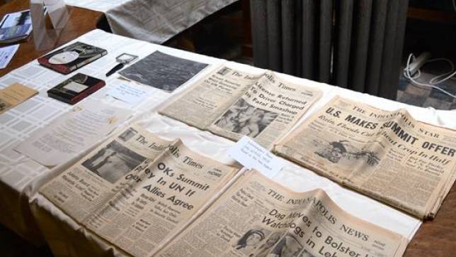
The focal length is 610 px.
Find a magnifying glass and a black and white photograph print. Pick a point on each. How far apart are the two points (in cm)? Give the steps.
Magnifying glass: at (122, 62), depth ≈ 184.9 cm
Black and white photograph print: at (163, 71), depth ≈ 178.5 cm
Offset across the image ≈ 13.8 cm
Depth offset = 184.9 - 178.5 = 6.4 cm
Total distance = √(offset across the image² + depth offset²) = √(13.8² + 6.4²) = 15.2 cm
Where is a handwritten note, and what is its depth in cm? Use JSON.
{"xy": [255, 157], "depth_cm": 144.2}
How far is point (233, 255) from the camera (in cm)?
123.9
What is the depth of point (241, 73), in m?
1.76
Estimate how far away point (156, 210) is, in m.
1.34
